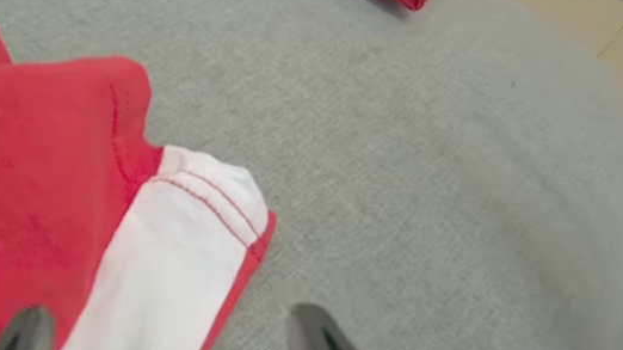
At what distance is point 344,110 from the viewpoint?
254mm

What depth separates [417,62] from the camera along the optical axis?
1.053 ft

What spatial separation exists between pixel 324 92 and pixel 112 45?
90mm

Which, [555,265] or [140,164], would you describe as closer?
[140,164]

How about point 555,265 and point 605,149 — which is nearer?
point 555,265

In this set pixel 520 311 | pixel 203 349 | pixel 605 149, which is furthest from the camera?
pixel 605 149

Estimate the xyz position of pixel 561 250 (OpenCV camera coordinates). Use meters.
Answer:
(0.102, 0.032, 0.277)

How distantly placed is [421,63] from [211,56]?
125mm

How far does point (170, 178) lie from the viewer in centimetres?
15.5

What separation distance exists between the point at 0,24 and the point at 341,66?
0.148 metres

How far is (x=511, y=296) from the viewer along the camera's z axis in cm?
23.6

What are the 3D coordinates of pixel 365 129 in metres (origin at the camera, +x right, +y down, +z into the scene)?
(0.020, -0.018, 0.253)

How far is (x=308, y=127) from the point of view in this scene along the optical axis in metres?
0.234

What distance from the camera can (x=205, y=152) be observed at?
19.4 cm

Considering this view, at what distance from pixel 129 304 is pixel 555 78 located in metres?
0.337

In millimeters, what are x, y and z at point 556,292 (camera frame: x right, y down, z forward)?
(93, 47, 257)

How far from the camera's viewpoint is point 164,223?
5.79 inches

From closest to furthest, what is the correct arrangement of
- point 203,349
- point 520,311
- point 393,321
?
point 203,349
point 393,321
point 520,311

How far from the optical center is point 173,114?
19.9 centimetres

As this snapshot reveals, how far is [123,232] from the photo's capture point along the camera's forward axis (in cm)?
13.8

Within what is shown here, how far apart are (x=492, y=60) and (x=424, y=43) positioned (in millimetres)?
49

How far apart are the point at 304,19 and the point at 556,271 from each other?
6.10 inches

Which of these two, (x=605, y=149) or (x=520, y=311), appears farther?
(x=605, y=149)
